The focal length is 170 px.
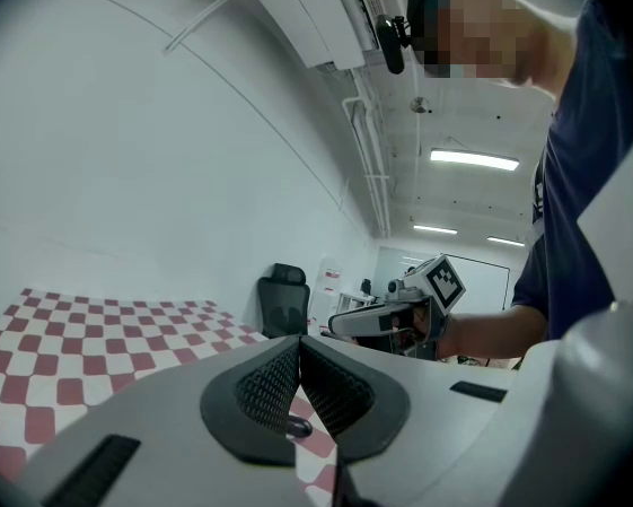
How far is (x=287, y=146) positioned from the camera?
48.99 inches

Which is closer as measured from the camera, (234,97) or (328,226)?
(234,97)

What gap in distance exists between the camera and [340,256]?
8.337ft

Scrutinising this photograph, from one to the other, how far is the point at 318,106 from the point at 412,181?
2.37 meters

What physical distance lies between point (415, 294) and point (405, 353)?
0.09 metres

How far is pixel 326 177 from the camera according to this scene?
1.79 metres

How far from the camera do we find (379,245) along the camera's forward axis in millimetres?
4298

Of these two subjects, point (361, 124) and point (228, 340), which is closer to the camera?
point (228, 340)

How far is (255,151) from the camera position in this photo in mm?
1000

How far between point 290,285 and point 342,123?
83.81 inches

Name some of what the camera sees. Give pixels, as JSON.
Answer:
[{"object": "ceiling lights", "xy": [473, 162]}]

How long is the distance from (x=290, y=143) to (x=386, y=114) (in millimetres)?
1684

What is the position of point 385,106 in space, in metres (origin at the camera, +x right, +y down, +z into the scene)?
(0.956, -1.918, 1.788)

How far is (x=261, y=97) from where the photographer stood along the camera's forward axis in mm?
901

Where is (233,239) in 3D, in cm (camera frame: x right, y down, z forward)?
(-52.2, -8.5, 99.3)

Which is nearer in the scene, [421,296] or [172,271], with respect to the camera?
[421,296]

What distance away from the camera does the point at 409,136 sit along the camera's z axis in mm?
2109

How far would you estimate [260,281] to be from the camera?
1.22 m
